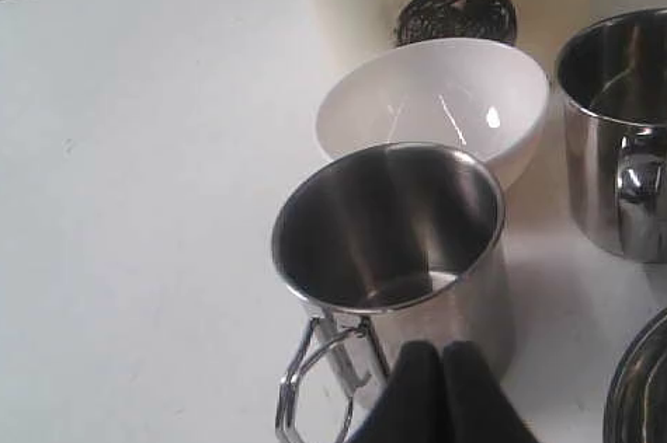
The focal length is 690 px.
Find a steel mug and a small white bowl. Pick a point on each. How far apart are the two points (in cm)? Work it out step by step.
Steel mug: pixel (664, 86), depth ≈ 31.9 cm
Small white bowl: pixel (471, 96), depth ≈ 36.8 cm
Difference across the image ≈ 8.6 cm
Depth difference = 36.8 - 31.9 = 4.9 cm
Distance = √(difference across the image² + depth difference²) = √(8.6² + 4.9²) = 9.9 cm
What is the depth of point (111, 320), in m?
0.33
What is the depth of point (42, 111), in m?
0.50
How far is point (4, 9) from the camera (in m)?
0.68
